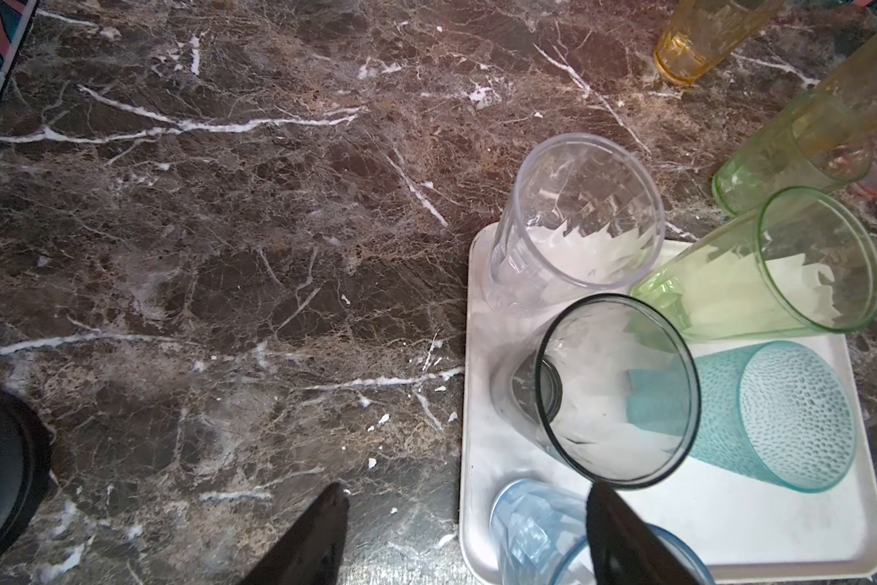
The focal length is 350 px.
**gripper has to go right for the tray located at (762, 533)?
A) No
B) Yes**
B)

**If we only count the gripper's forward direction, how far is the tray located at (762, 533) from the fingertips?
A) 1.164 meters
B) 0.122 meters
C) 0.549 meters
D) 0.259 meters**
B)

